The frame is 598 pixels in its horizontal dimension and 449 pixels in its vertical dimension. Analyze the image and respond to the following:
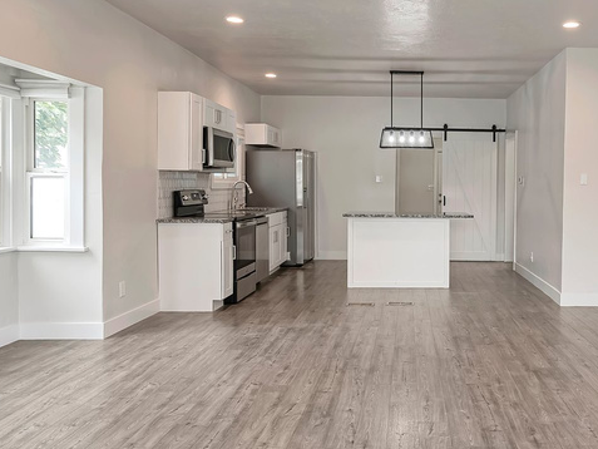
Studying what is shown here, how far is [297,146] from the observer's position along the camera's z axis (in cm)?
902

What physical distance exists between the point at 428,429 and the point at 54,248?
3400 millimetres

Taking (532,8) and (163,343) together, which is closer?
(532,8)

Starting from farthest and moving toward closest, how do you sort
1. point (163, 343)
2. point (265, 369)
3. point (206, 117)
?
point (206, 117) → point (163, 343) → point (265, 369)

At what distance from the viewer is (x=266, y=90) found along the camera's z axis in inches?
338

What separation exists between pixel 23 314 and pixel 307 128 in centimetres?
507

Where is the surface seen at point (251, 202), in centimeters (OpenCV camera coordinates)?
(-60, -33, 828)

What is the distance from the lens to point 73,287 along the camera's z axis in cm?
495

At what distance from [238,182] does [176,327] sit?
3.02m

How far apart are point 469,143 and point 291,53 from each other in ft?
12.4

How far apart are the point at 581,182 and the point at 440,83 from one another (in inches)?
109

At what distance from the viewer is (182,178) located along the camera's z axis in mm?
6302

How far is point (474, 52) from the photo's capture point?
5.39m

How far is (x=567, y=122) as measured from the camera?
16.7 ft

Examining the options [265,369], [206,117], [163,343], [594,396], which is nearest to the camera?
[594,396]

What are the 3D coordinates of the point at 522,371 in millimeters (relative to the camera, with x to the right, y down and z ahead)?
(1518, 1009, 3501)

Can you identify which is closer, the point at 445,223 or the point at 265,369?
the point at 265,369

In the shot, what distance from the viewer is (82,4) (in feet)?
14.8

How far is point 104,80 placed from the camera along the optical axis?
15.8 ft

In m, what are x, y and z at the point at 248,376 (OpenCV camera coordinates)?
(-0.28, 1.00, 3.82)

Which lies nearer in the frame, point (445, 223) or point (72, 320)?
point (72, 320)

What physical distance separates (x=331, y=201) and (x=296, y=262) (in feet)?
4.00

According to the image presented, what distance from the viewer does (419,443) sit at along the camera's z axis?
2683mm
